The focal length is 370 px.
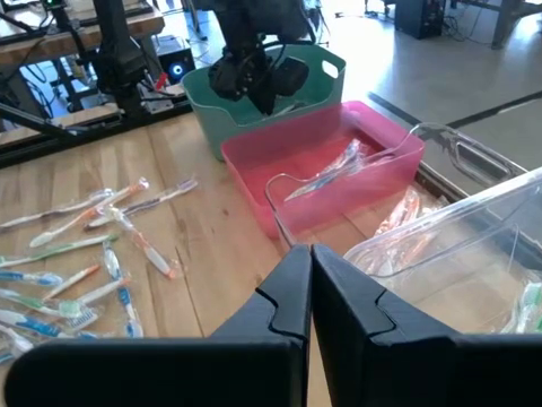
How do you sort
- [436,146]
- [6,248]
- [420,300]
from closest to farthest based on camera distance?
1. [420,300]
2. [436,146]
3. [6,248]

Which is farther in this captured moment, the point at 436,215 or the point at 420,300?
the point at 420,300

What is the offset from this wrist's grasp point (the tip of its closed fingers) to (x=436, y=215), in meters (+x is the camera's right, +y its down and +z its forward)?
(0.115, -0.008, 0.174)

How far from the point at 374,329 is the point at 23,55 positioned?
6.095 feet

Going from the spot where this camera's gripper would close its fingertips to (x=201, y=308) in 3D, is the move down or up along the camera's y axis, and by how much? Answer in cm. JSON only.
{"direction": "down", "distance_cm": 10.3}

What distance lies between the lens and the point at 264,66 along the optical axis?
57.6 centimetres

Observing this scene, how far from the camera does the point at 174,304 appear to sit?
0.435 meters

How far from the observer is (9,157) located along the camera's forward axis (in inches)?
29.40

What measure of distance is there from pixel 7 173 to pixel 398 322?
856mm

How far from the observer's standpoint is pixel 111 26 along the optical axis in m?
0.669

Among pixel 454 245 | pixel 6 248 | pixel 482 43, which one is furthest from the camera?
pixel 482 43

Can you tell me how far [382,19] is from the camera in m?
3.782

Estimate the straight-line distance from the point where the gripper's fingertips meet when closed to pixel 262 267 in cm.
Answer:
35.8

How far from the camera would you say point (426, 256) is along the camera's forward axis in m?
0.329

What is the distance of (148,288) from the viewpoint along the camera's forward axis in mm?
458

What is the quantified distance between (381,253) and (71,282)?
0.396 meters

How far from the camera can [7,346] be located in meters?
0.407

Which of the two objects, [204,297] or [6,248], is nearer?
[204,297]

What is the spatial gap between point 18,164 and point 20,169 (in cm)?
2.2

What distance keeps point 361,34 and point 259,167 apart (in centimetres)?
349.7

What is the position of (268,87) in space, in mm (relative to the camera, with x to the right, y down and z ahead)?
(-4, -188, 596)

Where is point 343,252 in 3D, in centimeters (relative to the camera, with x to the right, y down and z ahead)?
(9.1, 6.1, 45.9)

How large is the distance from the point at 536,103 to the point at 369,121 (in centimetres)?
224.3

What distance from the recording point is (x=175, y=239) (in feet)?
1.705

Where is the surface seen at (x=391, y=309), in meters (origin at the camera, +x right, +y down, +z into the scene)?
(0.022, 0.020, 0.068)

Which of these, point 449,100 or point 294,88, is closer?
point 294,88

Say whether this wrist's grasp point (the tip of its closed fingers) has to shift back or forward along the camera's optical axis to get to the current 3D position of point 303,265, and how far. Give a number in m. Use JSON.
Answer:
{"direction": "back", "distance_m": 0.019}
